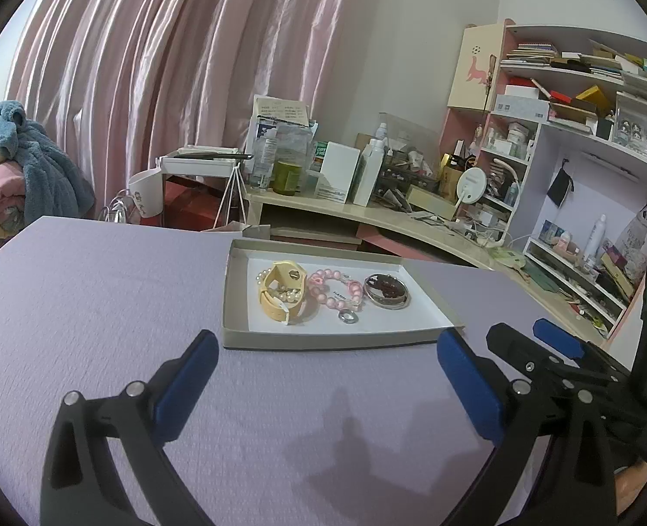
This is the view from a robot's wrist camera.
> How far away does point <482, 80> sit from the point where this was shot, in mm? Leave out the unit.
866
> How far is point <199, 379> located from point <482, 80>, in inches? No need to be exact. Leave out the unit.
56
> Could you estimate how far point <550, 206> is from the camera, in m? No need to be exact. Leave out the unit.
0.83
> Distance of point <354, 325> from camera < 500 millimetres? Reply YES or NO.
YES.
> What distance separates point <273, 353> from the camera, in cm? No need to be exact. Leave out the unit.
25
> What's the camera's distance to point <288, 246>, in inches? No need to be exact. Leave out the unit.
16
